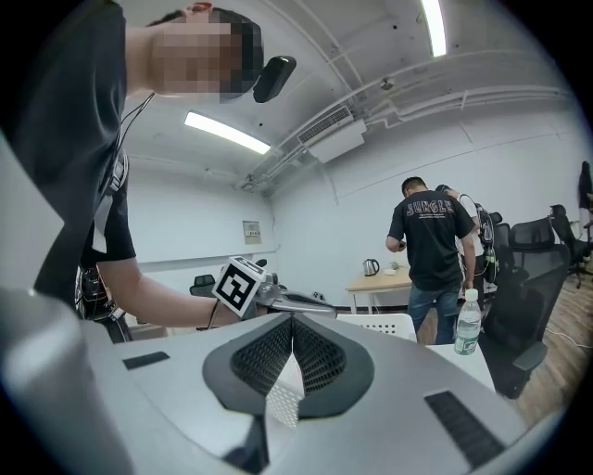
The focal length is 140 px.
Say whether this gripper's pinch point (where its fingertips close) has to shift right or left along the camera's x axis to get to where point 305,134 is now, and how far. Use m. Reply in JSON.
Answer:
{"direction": "right", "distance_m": 0.184}

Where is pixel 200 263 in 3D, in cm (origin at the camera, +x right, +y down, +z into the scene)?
(-173.0, 35.2, 232.4)

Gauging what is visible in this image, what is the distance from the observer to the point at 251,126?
1.921 m

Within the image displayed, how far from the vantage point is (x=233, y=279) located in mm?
200

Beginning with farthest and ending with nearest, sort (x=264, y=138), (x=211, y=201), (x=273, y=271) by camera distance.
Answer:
(x=273, y=271) → (x=211, y=201) → (x=264, y=138)

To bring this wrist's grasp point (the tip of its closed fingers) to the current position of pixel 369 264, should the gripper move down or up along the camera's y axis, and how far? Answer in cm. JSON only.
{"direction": "down", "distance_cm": 22.8}

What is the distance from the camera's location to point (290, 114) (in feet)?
6.078

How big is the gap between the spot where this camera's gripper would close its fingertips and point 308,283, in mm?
3106

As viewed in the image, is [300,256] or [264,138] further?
[300,256]

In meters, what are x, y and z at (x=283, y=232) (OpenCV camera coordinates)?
(-0.277, -0.292, 3.535)

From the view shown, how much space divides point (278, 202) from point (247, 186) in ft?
2.877

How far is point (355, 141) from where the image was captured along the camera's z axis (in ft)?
6.452

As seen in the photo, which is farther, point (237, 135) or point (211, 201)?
point (211, 201)

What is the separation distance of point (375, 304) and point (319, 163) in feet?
9.819

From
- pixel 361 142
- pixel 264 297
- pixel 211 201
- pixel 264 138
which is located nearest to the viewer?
pixel 264 297

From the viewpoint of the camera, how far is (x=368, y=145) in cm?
211.1

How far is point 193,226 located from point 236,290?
277.0 centimetres

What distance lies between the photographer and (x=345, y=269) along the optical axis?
2.537m

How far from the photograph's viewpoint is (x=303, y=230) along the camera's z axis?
3133mm

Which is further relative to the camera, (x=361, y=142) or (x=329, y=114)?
(x=361, y=142)

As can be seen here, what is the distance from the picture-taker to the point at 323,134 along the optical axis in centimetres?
182.2

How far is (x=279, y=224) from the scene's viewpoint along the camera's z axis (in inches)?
142.06

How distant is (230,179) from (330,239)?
2.574m

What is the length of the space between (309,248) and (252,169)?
2005 mm

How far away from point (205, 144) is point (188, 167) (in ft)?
1.921

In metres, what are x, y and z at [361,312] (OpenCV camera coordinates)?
(1.224, 1.229, 2.255)

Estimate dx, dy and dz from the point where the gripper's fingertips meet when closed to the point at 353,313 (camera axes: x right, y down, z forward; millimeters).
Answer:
(653, 696, 1267)
